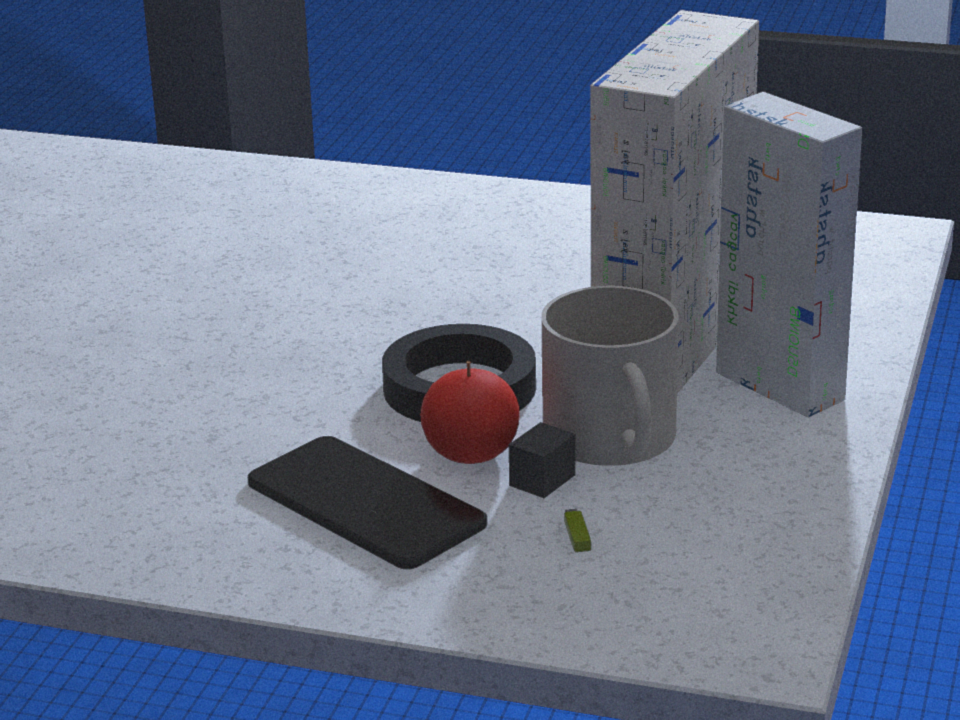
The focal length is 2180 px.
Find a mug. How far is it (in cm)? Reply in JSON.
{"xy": [611, 380], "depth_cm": 140.6}
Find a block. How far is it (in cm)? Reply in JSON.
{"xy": [542, 460], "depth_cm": 138.9}
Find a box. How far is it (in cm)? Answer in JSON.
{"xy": [668, 167], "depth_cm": 142.6}
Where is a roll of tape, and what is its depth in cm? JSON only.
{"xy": [454, 350], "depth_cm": 156.3}
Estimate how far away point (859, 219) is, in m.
1.772
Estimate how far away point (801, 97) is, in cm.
354.8
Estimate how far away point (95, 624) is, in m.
1.325
